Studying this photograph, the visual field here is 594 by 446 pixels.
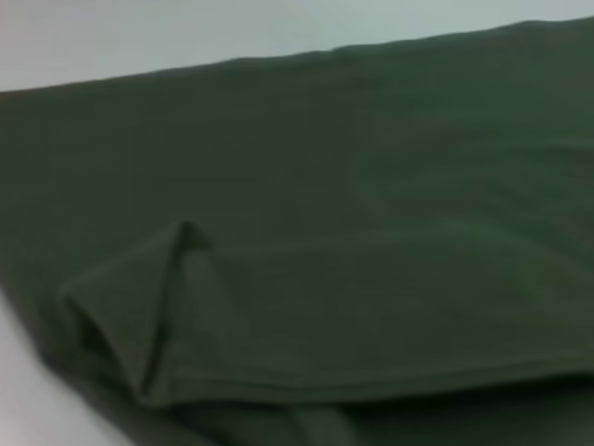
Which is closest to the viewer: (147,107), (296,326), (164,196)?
(296,326)

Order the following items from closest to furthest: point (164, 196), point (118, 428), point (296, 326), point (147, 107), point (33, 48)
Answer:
point (118, 428), point (296, 326), point (164, 196), point (147, 107), point (33, 48)

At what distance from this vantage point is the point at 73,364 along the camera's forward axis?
0.288 metres

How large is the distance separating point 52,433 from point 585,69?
420mm

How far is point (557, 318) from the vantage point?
0.321m

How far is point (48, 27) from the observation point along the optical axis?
590 mm

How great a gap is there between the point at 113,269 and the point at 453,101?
243mm

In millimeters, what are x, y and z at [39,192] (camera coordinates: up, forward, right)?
(13, 390, -108)

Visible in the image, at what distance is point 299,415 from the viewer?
0.886ft

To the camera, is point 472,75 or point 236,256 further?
point 472,75

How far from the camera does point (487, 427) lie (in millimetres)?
269

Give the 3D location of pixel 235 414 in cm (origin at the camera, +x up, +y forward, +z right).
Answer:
(-5.6, 26.9, -1.8)

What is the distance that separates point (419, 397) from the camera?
28.0 cm

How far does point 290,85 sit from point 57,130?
0.446 feet

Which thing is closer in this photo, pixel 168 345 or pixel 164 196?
pixel 168 345

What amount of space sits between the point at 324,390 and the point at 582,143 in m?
0.245

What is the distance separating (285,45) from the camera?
58.0cm

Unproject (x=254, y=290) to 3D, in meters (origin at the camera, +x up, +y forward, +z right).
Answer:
(-0.025, 0.331, -0.015)

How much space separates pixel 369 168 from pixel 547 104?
14.0 cm

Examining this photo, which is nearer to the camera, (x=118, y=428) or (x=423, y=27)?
(x=118, y=428)

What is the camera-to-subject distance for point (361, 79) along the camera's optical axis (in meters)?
0.528

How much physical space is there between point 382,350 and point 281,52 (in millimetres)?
309

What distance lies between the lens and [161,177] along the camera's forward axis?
0.408m
